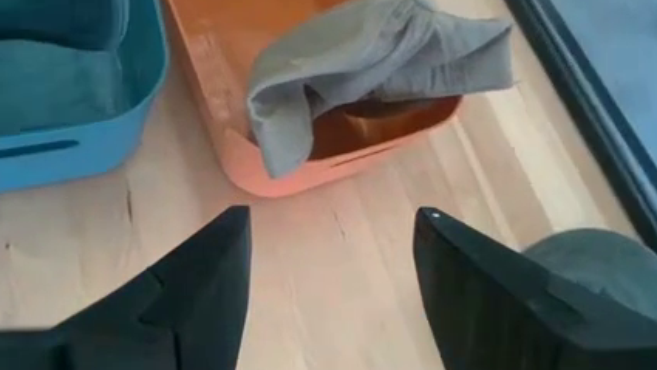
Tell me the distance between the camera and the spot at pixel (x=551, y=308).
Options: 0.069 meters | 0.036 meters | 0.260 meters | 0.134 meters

0.069 meters

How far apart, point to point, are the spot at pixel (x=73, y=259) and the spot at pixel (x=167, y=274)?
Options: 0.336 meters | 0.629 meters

0.336 meters

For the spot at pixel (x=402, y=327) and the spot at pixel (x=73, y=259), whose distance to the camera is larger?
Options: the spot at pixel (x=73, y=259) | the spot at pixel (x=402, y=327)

the spot at pixel (x=402, y=327)

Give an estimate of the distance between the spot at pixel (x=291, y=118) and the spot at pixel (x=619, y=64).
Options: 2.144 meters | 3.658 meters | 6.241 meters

2.144 meters

